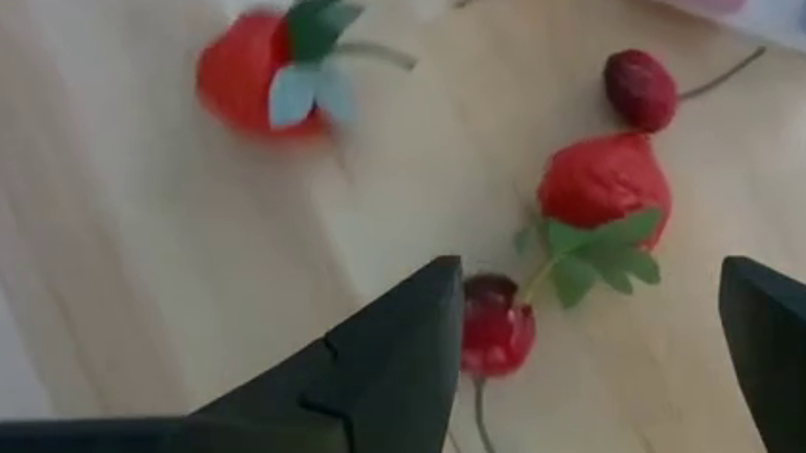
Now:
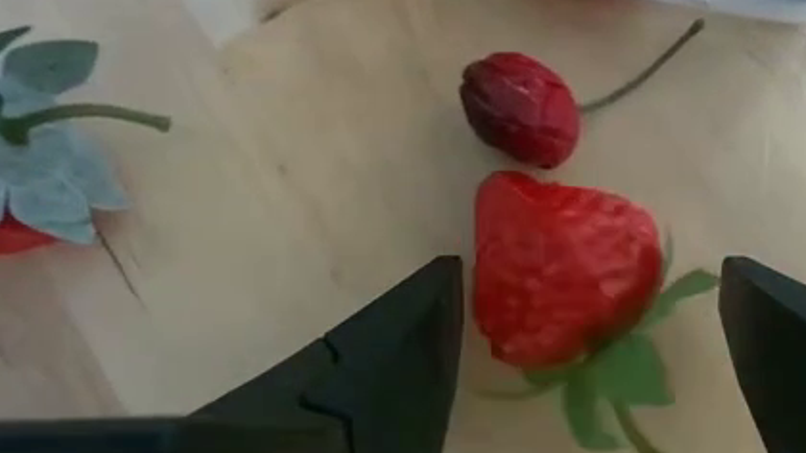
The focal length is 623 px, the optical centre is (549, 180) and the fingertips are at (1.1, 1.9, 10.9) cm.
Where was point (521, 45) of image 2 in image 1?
[636, 48]
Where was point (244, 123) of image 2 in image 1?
[437, 77]
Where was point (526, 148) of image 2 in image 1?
[642, 114]
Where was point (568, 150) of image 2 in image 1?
[667, 121]
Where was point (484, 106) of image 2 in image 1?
[623, 82]
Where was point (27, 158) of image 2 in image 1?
[326, 73]
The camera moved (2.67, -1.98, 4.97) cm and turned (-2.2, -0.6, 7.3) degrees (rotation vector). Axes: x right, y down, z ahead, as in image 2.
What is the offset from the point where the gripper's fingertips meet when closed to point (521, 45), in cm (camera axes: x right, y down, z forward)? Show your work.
Match in image 1: (636, 48)
Lens distortion: small
Corrected for the turn = (636, 48) rotated by (2.2, 0.6, -7.3) degrees = (624, 12)
Shift in x = 624 - 521 = 103 px
Pixels from centre = 624 - 549 = 75 px
Depth = (focal length · move right - pixels from centre · move ahead) / shift = (623 · 2.67 - 75 · 4.97) / 103 = (1663.41 - 372.75) / 103 = 1290.66 / 103 = 12.5 cm
Right of the camera = (x - centre x) · depth / focal length = (521 - 549) · 12.5 / 623 = -0.6 cm
Down from the camera = (y - centre y) · depth / focal length = (45 - 180) · 12.5 / 623 = -2.7 cm
Offset = (right, down, depth) - fingertips = (-0.6, -2.7, 12.5) - (1.1, 1.9, 10.9) = (-1.7, -4.6, 1.6) cm
Between the fingers? no
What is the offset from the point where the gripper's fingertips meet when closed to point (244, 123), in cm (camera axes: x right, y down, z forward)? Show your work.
Match in image 1: (437, 77)
Lens distortion: small
Corrected for the turn = (437, 77) rotated by (2.2, 0.6, -7.3) degrees = (429, 67)
Shift in x = 429 - 244 = 185 px
Pixels from centre = 429 - 549 = -120 px
Depth = (focal length · move right - pixels from centre · move ahead) / shift = (623 · 2.67 - (-120) · 4.97) / 185 = (1663.41 - (-596.4)) / 185 = 2259.81 / 185 = 12.2 cm
Right of the camera = (x - centre x) · depth / focal length = (244 - 549) · 12.2 / 623 = -6.0 cm
Down from the camera = (y - centre y) · depth / focal length = (123 - 180) · 12.2 / 623 = -1.1 cm
Offset = (right, down, depth) - fingertips = (-6.0, -1.1, 12.2) - (1.1, 1.9, 10.9) = (-7.1, -3.0, 1.3) cm
Between the fingers? no
